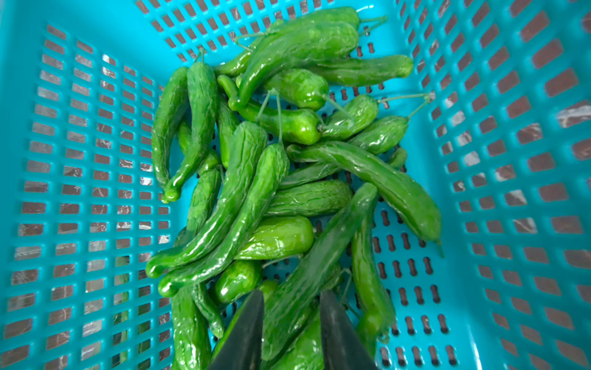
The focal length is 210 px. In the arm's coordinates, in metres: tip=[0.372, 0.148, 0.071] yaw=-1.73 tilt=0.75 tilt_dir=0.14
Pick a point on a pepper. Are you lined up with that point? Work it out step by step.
Pepper: at (403, 193)
Spot straight below the gripper: (302, 289)
Gap right in the image ≈ 0.059 m
Gap up in the image ≈ 0.050 m
Image right, in the arm's axes = (cos(yaw), sin(yaw)) = (cos(-1.73), sin(-1.73)) = (-0.159, -0.987)
Image up, in the arm's axes = (-sin(yaw), cos(yaw)) = (0.987, -0.159)
Move = gap right × image right + gap up × image up = 0.059 × (-0.159, -0.987) + 0.050 × (0.987, -0.159) = (0.040, -0.066) m
New position = tip + move = (0.372, 0.148) + (0.040, -0.066) = (0.412, 0.082) m
Distance to move = √(0.040² + (-0.066)²) = 0.077 m
Lined up (within 0.02 m)? 0.077 ≥ 0.02, so no
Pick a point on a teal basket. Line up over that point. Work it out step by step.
Teal basket: at (493, 306)
Spot straight below the gripper: (302, 289)
Gap right in the image ≈ 0.098 m
Gap up in the image ≈ -0.006 m
Image right, in the arm's axes = (cos(yaw), sin(yaw)) = (cos(-1.73), sin(-1.73)) = (-0.159, -0.987)
Image up, in the arm's axes = (-sin(yaw), cos(yaw)) = (0.987, -0.159)
Move = gap right × image right + gap up × image up = 0.098 × (-0.159, -0.987) + (-0.006) × (0.987, -0.159) = (-0.022, -0.096) m
New position = tip + move = (0.372, 0.148) + (-0.022, -0.096) = (0.350, 0.052) m
Distance to move = √((-0.022)² + (-0.096)²) = 0.098 m
Lined up before moving (within 0.02 m)? 0.098 ≥ 0.02, so no
